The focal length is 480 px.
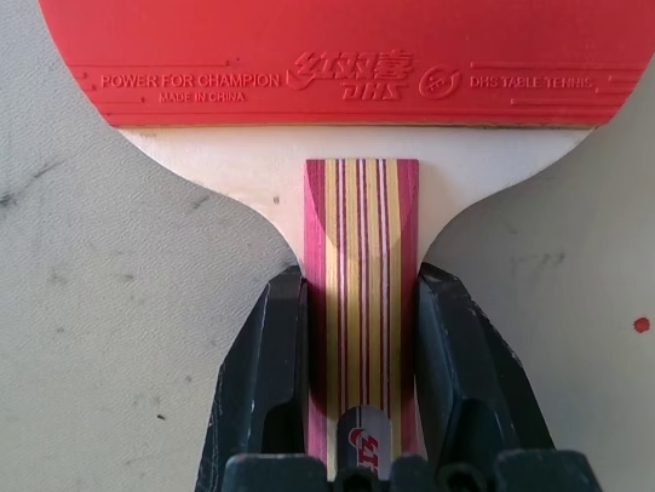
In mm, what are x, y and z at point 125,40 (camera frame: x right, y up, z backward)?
(-43, 44, -100)

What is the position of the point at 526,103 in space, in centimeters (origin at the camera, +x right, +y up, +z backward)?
(4.4, 3.2, -10.6)

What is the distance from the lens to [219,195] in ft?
0.389

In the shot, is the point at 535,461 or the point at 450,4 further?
the point at 450,4

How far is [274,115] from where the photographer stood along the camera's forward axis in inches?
4.20

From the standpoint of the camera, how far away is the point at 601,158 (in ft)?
0.390

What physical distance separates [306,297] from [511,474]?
5.5cm

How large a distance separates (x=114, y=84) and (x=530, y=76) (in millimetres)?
91

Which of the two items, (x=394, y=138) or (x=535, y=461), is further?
(x=394, y=138)

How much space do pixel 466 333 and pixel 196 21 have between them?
0.083 metres

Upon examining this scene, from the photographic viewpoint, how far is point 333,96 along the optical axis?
0.106 meters

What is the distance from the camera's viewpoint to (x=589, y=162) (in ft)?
0.390

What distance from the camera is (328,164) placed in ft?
0.352

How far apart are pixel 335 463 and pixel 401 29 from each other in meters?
0.096

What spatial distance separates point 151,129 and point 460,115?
7.0cm

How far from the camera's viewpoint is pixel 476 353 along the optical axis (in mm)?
87

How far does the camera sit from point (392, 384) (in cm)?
10.8

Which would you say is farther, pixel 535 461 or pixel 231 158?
pixel 231 158

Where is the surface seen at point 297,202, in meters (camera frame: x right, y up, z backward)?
(-0.007, 0.010, -0.108)

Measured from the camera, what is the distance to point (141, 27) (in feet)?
0.326

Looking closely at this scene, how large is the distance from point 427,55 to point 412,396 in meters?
0.076
